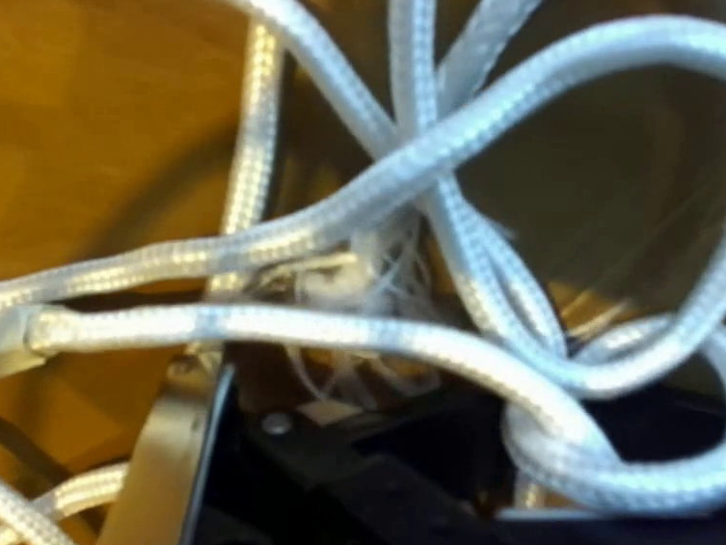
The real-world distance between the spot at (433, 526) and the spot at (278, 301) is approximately 2.3 in.
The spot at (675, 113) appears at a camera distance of 4.7 in.
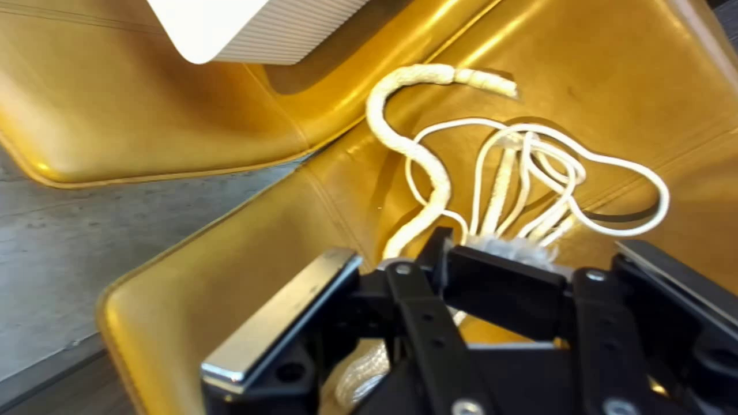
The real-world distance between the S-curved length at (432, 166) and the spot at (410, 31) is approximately 5.7 in.
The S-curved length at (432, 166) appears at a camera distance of 18.0 in.
